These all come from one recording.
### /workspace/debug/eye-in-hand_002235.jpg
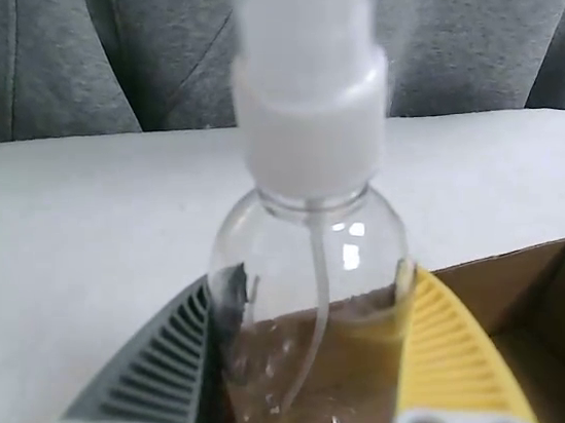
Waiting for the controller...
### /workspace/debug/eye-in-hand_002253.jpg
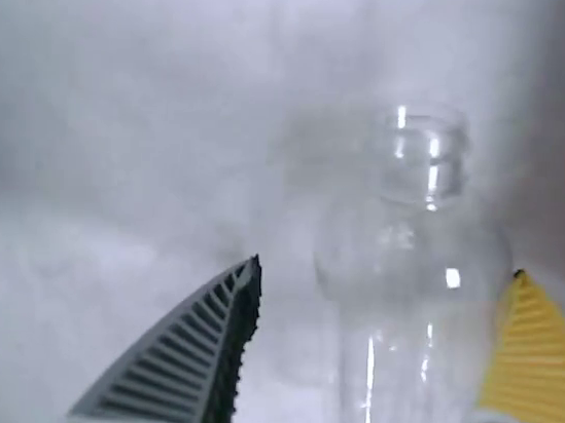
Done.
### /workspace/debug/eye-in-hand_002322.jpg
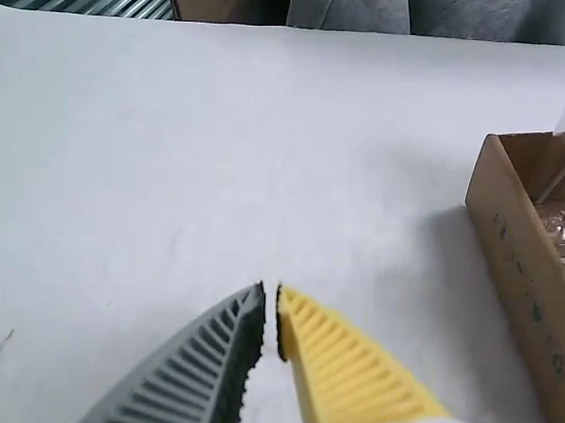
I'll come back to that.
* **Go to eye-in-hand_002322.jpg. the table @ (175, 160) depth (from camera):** 335 mm
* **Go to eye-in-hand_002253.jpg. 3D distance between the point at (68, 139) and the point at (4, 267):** 44 mm
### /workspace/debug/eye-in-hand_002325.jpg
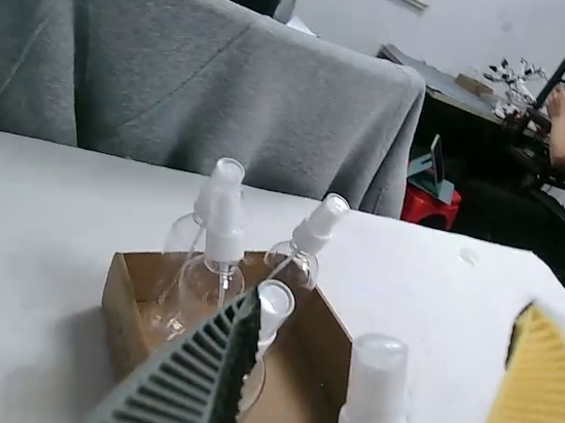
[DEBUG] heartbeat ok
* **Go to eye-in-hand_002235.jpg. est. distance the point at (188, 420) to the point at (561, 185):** 314 mm
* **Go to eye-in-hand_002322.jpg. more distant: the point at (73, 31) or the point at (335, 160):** the point at (73, 31)
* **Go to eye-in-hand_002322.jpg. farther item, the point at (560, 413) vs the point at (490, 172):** the point at (490, 172)
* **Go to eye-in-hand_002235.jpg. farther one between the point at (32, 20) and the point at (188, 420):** the point at (32, 20)
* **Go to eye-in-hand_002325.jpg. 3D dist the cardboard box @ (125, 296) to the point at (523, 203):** 1472 mm
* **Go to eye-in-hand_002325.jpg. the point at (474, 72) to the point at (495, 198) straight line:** 836 mm
